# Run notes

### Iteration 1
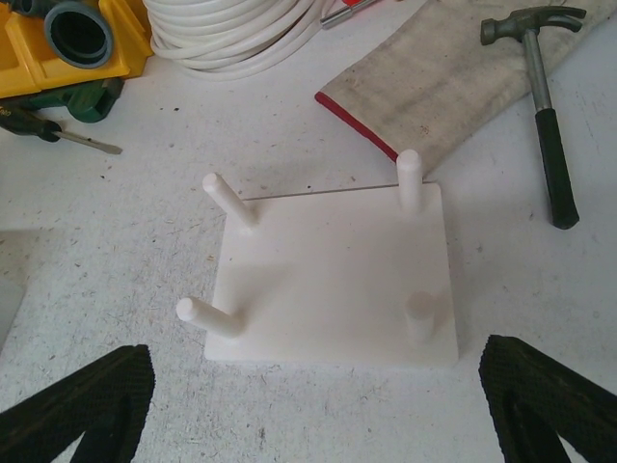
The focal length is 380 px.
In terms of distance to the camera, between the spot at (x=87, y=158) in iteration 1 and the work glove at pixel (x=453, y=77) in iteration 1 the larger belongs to the spot at (x=87, y=158) in iteration 1.
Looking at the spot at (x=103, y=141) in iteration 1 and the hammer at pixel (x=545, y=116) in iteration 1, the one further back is the spot at (x=103, y=141) in iteration 1.

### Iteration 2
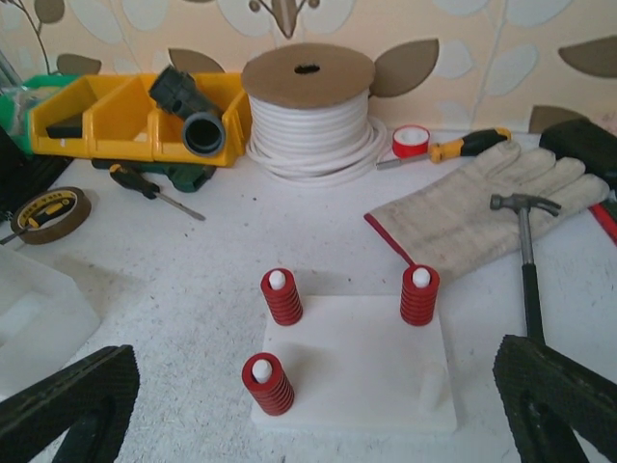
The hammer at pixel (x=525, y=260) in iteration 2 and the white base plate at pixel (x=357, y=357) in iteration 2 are 18.6 centimeters apart.
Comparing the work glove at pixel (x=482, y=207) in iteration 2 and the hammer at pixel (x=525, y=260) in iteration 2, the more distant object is the work glove.
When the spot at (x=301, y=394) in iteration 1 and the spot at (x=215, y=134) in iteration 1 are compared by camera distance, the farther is the spot at (x=215, y=134) in iteration 1.
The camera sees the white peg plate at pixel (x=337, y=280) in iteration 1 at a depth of 24.8 centimeters.
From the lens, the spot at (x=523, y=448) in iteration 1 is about 7.7 centimeters away.
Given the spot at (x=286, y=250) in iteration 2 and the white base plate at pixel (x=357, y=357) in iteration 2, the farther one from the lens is the spot at (x=286, y=250) in iteration 2.
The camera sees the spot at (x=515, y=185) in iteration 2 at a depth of 42.3 centimeters.
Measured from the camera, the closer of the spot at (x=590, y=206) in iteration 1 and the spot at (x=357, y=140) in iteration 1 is the spot at (x=590, y=206) in iteration 1.
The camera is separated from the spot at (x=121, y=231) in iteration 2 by 49.3 centimeters.
